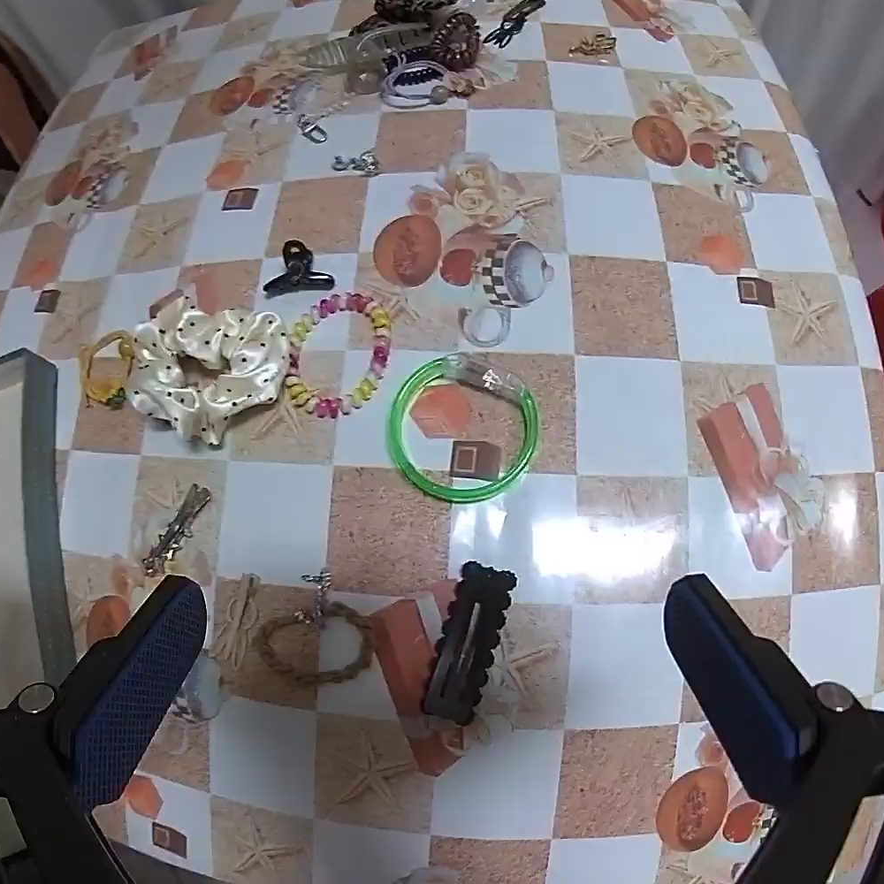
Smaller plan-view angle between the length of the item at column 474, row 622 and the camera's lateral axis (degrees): 73 deg
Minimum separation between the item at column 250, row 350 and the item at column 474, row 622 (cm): 13 centimetres
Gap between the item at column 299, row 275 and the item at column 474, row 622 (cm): 18 centimetres
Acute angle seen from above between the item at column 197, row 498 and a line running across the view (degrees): 54 deg
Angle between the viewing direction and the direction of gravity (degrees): 15 deg
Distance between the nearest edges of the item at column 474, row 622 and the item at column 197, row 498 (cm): 15 centimetres
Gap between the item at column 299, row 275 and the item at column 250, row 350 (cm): 2 centimetres
